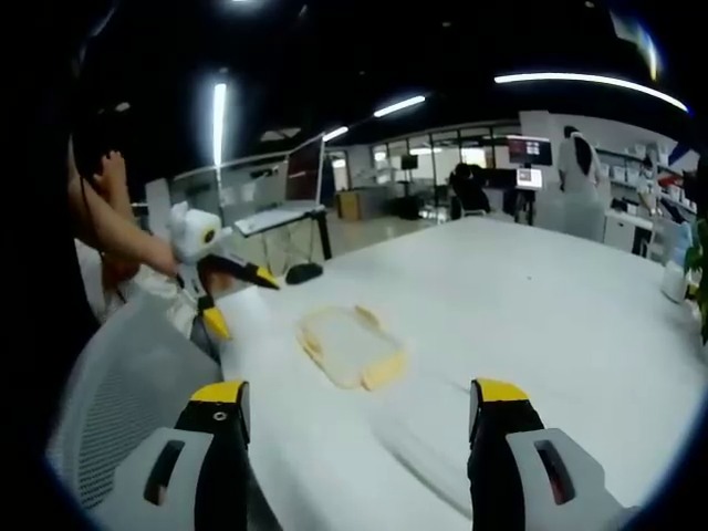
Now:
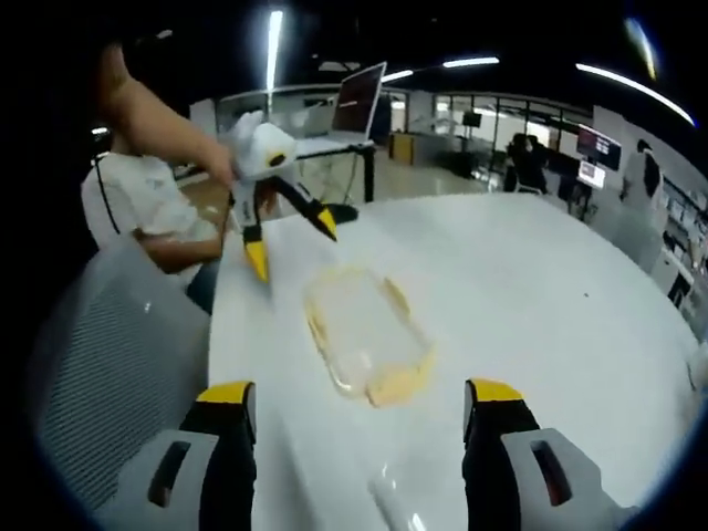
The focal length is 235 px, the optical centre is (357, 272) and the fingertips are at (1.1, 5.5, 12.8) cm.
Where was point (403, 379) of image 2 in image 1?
[386, 370]
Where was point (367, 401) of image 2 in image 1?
[362, 388]
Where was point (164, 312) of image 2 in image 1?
[181, 358]
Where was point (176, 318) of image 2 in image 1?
[192, 363]
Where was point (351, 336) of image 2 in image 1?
[337, 350]
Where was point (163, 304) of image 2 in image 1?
[179, 352]
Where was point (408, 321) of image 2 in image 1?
[379, 331]
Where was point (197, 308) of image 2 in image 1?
[207, 357]
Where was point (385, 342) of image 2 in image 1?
[365, 348]
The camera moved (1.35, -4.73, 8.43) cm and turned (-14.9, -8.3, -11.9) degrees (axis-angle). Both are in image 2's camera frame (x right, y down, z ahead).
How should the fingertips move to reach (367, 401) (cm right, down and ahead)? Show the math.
Match in image 1: (362, 388)
Lens distortion: significant, but it mostly cancels in the depth
With the camera's turn undone = (362, 388) rotated by (14.9, 8.3, 11.9) degrees = (378, 322)
Disparity in y = 322 − 401 = -79 px
Pixels from centre = 322 − 272 = 50 px
Depth = (focal length × move down − pixels from centre × move ahead) / disparity = (235 × (-4.73) − 50 × 8.43) / (-79) = (-1111.55 − 421.5) / (-79) = -1533.05 / (-79) = 19.4 cm
Right of the camera ≈ 1.0 cm
Down from the camera ≈ 11.8 cm
From the fingertips = (right, down, depth) − fingertips = (1.0, 11.8, 19.4) − (1.1, 5.5, 12.8) = (-0.1, 6.3, 6.6) cm
Between the fingers? no
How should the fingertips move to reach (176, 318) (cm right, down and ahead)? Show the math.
Match in image 1: (192, 363)
Lens distortion: significant, but it mostly cancels in the depth
With the camera's turn undone = (192, 363) rotated by (14.9, 8.3, 11.9) degrees = (237, 266)
Disparity in x = 237 − 176 = 61 px
Pixels from centre = 237 − 357 = -120 px
Depth = (focal length × move right − pixels from centre × move ahead) / disparity = (235 × 1.35 − (-120) × 8.43) / 61 = (317.25 − (-1011.6)) / 61 = 1328.85 / 61 = 21.8 cm
Right of the camera ≈ -21.9 cm
Down from the camera ≈ 5.5 cm
From the fingertips = (right, down, depth) − fingertips = (-21.9, 5.5, 21.8) − (1.1, 5.5, 12.8) = (-23.0, 0.0, 9.0) cm
Between the fingers? no
